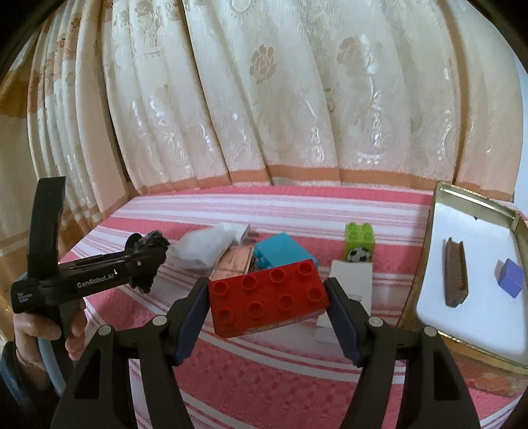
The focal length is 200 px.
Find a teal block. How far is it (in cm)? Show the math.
Pixel: (283, 254)
Edges: (253, 252), (306, 250)
Apparent size = sqrt((306 - 253)**2 + (252 - 250)**2) = 53 px
True size ~ 5.6 cm
Distance from the camera = focal length * true size / apparent size = 200 * 5.6 / 53 = 21.1 cm
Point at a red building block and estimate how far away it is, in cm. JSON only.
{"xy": [269, 293], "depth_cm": 10.1}
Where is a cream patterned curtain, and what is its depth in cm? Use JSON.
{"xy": [280, 99], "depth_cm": 32.7}
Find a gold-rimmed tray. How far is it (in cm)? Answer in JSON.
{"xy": [439, 211], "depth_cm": 24.2}
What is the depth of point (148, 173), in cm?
52.2
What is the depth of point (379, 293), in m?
0.170
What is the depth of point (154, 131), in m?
0.428
